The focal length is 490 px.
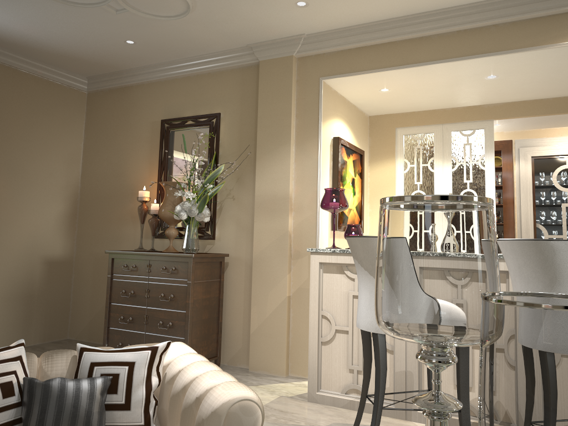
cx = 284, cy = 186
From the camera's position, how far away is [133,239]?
13.6 feet

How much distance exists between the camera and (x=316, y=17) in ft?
10.7

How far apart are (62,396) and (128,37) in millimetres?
2951

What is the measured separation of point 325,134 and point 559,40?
5.07 feet

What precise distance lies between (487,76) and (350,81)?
93cm

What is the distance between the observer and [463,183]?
13.2 ft

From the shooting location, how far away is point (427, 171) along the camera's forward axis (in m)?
4.17

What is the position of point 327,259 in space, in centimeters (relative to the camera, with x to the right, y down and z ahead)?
(25, 42, 285)

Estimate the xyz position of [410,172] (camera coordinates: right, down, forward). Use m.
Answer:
(1.09, -0.12, 4.24)

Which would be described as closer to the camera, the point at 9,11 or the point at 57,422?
the point at 57,422

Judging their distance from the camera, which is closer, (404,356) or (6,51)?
(404,356)

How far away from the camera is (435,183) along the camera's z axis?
4.13 metres

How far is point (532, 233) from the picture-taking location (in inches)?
200

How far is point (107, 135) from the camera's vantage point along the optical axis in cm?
445

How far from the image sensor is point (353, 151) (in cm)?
394

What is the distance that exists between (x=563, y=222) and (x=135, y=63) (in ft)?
14.5

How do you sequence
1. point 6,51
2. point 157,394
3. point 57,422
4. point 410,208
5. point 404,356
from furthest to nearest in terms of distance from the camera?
point 6,51 > point 404,356 > point 157,394 > point 57,422 > point 410,208

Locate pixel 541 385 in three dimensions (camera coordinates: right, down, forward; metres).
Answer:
(0.37, 0.29, 0.71)

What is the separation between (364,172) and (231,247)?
4.55 ft

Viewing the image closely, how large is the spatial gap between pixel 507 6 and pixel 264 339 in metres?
2.64

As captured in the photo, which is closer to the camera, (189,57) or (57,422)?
(57,422)

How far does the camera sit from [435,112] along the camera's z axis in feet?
13.7

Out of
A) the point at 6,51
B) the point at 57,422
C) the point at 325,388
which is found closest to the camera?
the point at 57,422
